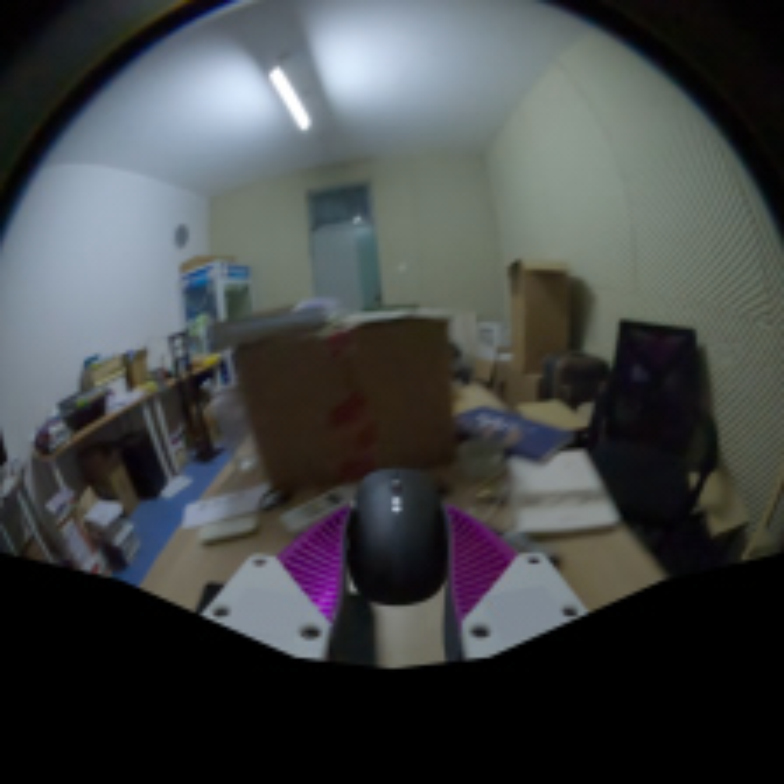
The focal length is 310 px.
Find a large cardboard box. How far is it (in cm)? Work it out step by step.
Location: (327, 407)
Opposite edges: (248, 418), (448, 384)
Span in pixels = √((448 - 248)² + (418 - 384)²) = 203 px
Real span ≈ 38.9 cm
Depth = focal length · real span / span in pixels = 310 · 38.9 / 203 = 59.4 cm
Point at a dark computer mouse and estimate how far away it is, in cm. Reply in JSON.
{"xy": [397, 547], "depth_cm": 12.2}
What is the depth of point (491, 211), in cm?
329.4
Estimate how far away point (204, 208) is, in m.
3.13
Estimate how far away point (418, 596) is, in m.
0.12
